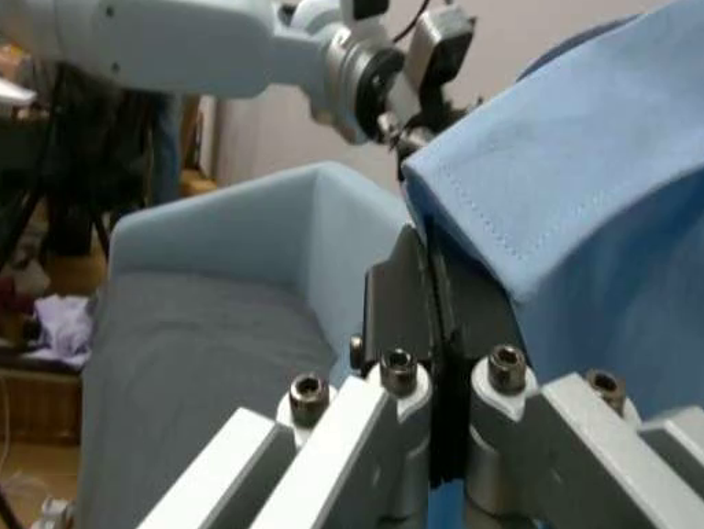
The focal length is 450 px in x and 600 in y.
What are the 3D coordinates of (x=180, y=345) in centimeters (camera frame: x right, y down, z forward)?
(-39.3, 14.0, 105.3)

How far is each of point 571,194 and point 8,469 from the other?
1501 millimetres

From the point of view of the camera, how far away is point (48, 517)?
107.8cm

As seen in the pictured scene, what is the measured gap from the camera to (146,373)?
948 mm

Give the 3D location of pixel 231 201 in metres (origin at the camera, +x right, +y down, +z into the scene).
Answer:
(-0.355, -0.140, 1.344)

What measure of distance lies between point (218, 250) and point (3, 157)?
2.904ft

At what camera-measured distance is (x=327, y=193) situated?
1362 mm

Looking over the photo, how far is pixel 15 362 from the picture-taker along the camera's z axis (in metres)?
1.249

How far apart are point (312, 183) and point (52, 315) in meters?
0.804

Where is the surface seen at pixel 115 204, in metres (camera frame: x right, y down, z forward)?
(-0.929, -0.179, 1.813)

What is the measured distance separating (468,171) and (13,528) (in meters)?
1.331

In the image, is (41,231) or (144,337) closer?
(144,337)

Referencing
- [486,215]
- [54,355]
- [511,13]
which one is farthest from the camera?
[54,355]

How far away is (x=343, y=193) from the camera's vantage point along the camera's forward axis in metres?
1.289

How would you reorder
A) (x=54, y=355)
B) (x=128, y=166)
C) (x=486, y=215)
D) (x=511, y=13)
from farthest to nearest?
1. (x=128, y=166)
2. (x=54, y=355)
3. (x=511, y=13)
4. (x=486, y=215)

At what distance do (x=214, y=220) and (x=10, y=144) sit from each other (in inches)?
33.51

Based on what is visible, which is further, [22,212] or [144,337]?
[22,212]

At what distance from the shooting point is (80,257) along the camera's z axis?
82.26 inches

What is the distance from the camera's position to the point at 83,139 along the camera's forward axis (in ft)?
5.377

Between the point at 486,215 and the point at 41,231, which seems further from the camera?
the point at 41,231

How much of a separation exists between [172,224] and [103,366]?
438mm

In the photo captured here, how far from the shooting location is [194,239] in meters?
1.344

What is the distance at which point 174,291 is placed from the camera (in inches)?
49.91
